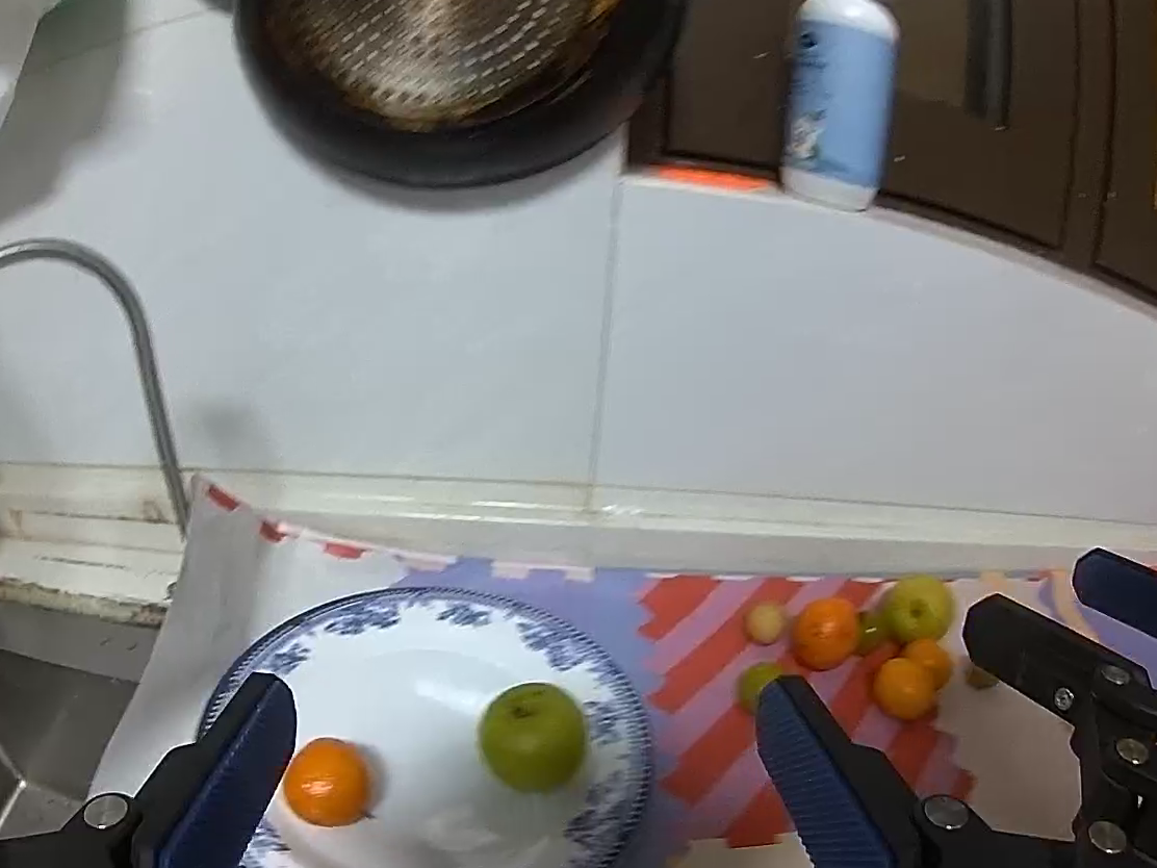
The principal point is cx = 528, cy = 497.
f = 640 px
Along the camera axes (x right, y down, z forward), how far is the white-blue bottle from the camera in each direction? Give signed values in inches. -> (6.9, -10.0, 9.6)
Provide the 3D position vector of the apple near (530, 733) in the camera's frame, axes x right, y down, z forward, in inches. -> (0.1, 3.6, 9.9)
